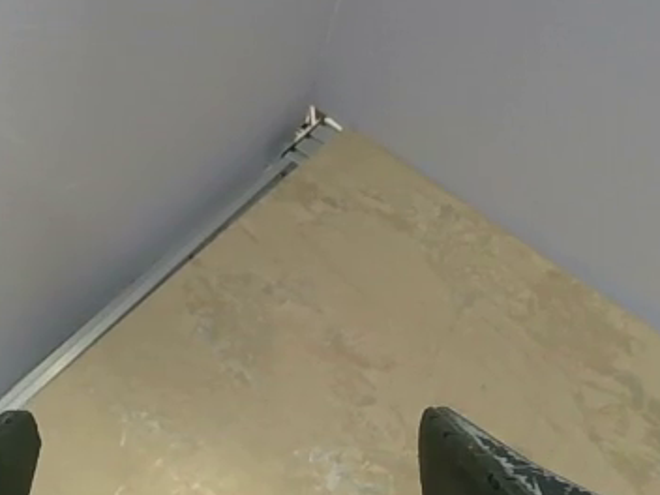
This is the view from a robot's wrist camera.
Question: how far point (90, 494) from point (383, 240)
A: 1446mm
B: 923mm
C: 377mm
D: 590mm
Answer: C

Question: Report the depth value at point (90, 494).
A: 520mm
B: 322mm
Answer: A

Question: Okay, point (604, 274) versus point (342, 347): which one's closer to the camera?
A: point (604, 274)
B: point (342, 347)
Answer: B

